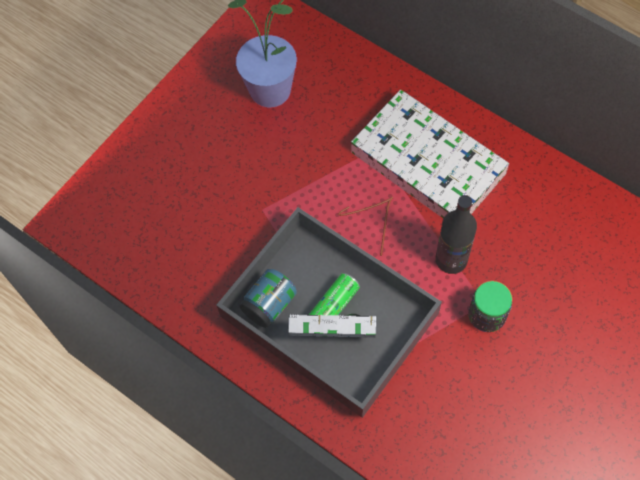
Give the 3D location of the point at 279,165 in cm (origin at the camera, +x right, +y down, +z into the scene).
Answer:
(-9.9, -18.3, 243.8)

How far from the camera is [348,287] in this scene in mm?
2241

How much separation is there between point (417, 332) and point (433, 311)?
61 millimetres

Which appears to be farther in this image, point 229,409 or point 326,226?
point 326,226

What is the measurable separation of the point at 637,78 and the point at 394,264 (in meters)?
0.67

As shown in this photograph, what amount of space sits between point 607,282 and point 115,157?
121.8cm

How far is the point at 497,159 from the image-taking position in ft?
7.76

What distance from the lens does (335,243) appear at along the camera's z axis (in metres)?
2.31

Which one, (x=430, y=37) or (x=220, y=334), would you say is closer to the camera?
(x=220, y=334)

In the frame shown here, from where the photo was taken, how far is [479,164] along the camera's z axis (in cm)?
236.1

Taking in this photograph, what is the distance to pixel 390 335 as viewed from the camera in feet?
7.36

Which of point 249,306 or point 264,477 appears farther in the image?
point 264,477

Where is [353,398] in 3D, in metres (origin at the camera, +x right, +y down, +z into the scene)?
(0.071, 0.337, 2.113)

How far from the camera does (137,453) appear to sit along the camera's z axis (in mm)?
2880

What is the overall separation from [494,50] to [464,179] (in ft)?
1.00

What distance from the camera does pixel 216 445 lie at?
2454 mm

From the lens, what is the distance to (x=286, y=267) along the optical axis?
7.614ft
